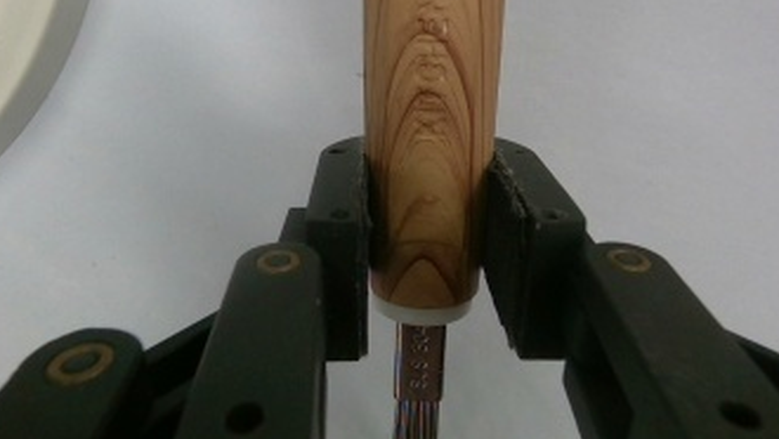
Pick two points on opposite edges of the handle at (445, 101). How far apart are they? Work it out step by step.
True span ~ 2.2 cm
Edges: (367, 100), (494, 103)
Span in pixels = sqrt((494 - 367)**2 + (103 - 100)**2) = 127 px
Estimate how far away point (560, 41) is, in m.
0.14
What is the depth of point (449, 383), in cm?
14.9
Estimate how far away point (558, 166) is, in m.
0.15
